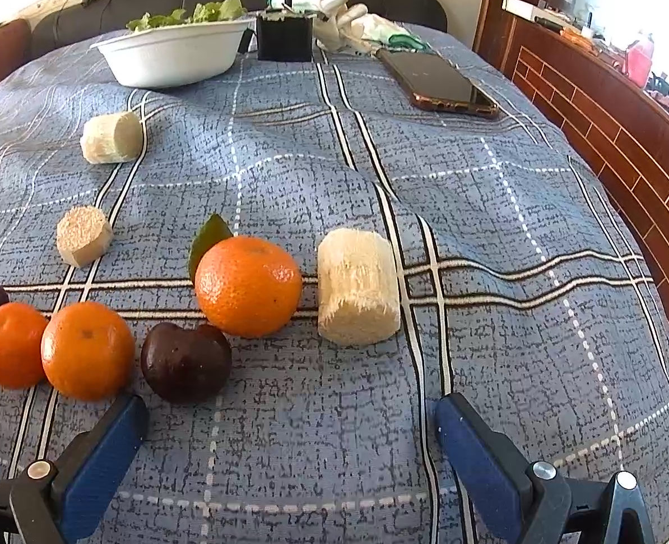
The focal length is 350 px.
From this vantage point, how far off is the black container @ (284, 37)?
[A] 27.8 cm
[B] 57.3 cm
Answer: A
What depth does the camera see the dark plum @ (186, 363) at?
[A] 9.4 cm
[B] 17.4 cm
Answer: A
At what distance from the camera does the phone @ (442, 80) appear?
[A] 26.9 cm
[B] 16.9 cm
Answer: A
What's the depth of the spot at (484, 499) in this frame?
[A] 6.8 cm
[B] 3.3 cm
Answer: A
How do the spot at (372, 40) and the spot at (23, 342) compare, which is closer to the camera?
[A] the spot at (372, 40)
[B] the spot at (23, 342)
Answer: B
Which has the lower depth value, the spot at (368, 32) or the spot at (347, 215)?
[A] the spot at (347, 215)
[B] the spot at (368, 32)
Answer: A
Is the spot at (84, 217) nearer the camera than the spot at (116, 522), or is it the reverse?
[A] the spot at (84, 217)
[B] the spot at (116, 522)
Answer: B
